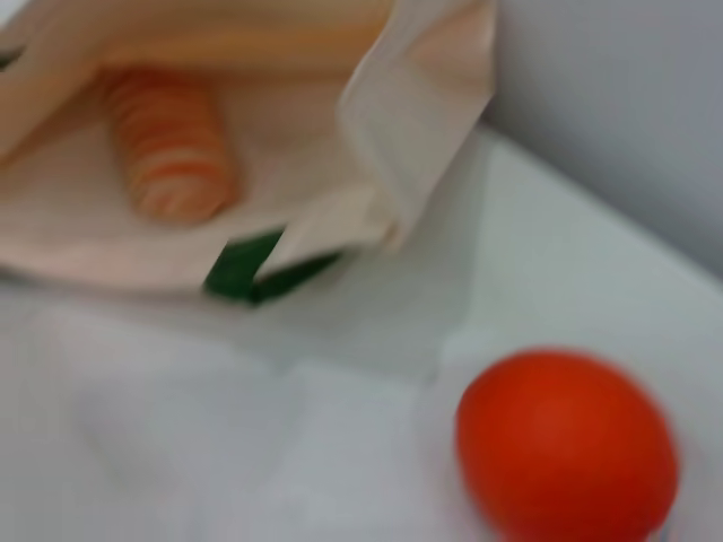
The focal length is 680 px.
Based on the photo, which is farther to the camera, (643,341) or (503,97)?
(503,97)

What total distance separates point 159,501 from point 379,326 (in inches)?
5.05

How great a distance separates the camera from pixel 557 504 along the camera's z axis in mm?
243

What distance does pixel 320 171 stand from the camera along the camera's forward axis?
395 mm

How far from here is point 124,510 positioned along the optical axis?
296 millimetres

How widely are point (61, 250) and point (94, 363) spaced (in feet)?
0.206

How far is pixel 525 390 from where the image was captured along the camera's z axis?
0.259 meters

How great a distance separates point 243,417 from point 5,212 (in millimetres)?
166

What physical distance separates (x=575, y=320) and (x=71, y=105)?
0.971 ft

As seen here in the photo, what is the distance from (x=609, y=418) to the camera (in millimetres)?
246

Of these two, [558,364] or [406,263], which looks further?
[406,263]

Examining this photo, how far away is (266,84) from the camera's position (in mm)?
410

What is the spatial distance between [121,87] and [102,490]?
212 mm

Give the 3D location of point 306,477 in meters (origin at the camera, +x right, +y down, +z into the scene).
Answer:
(-0.027, 0.090, 0.302)

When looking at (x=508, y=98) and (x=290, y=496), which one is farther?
(x=508, y=98)

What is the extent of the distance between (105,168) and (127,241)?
48 mm

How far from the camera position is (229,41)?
379 millimetres

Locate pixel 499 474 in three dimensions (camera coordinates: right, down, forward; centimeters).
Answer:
(4.8, 7.5, 25.5)

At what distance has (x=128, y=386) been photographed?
0.326 metres

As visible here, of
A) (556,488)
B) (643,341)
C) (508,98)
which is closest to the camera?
(556,488)

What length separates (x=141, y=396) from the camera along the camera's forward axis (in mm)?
324

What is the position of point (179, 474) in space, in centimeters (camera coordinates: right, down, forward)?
(-8.4, 8.9, 30.4)

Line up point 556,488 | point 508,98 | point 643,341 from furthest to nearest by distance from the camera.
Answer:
1. point 508,98
2. point 643,341
3. point 556,488
